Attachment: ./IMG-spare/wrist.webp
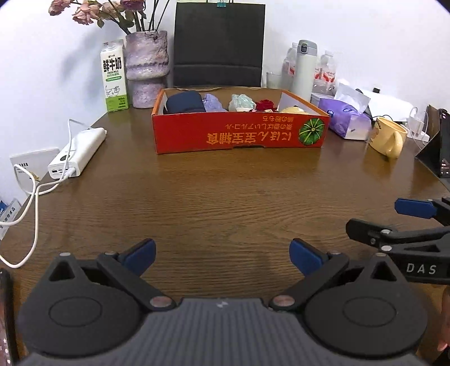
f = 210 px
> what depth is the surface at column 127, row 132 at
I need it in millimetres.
Approx. 421 millimetres
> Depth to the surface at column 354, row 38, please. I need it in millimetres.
Approx. 530 millimetres
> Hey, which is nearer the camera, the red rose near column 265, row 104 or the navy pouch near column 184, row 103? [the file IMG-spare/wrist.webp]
The navy pouch
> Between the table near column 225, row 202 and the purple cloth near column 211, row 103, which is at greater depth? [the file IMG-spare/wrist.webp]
The purple cloth
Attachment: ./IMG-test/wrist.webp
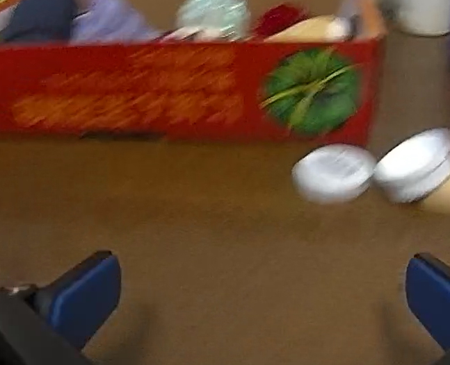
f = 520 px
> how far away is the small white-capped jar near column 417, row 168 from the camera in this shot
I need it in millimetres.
Approx. 249 millimetres
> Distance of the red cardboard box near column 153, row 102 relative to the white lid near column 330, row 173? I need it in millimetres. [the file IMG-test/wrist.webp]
Approx. 118 millimetres
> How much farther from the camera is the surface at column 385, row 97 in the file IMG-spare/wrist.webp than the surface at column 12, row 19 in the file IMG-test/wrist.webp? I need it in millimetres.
220 millimetres
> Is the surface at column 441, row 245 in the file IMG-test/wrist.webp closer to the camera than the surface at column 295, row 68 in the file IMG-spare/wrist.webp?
Yep
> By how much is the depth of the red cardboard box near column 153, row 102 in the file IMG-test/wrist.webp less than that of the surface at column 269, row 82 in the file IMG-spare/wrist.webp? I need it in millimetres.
270 millimetres
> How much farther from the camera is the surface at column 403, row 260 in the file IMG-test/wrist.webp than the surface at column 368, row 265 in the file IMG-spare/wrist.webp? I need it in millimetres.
156 millimetres
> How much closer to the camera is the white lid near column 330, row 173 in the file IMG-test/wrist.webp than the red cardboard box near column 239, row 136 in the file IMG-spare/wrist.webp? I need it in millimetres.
69 millimetres
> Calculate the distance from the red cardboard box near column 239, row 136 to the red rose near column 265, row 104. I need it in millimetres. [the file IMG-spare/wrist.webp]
Approx. 204 millimetres
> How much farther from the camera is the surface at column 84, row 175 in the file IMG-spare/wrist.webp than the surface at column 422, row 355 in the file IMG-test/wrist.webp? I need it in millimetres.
108 millimetres
